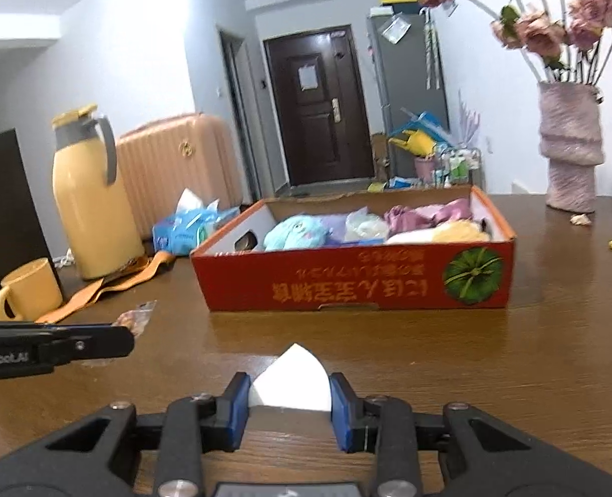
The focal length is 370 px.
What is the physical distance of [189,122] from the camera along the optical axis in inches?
26.20

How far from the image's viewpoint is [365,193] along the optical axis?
1.799 feet

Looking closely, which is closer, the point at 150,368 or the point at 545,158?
the point at 150,368

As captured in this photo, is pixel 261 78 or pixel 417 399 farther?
pixel 261 78

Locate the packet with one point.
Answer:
(137, 316)

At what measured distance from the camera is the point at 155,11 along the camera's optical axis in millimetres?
2483

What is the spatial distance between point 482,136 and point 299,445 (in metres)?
2.128

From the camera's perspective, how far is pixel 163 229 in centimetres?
62.6

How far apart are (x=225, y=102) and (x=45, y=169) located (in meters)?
2.002

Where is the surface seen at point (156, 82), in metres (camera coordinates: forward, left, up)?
(2.704, 1.207, 1.416)

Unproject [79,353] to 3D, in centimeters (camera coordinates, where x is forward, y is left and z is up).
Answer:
(13.7, 9.9, -4.4)

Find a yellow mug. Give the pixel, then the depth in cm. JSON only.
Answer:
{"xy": [28, 291], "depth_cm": 46.4}

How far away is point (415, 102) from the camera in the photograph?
2886mm

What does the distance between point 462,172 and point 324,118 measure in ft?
10.151

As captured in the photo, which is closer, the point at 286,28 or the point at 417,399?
the point at 417,399

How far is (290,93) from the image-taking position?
4671 mm

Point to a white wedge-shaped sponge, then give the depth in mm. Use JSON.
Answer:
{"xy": [291, 383], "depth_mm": 131}

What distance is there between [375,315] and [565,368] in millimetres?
187

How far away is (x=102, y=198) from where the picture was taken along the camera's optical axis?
0.586 metres

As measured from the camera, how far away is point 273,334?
1.150 feet
